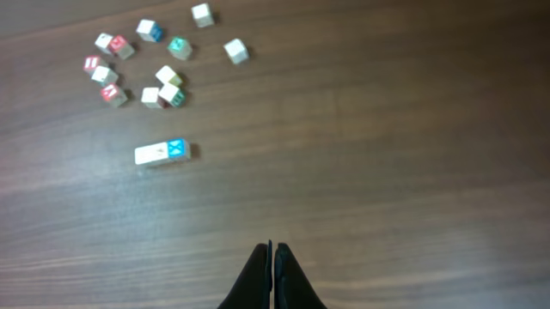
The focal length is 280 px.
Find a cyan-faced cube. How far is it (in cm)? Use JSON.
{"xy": [180, 48], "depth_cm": 55.3}
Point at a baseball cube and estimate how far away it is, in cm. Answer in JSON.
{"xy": [235, 48], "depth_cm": 53.8}
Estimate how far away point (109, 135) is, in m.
0.549
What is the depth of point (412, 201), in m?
0.452
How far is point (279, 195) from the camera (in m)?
0.480
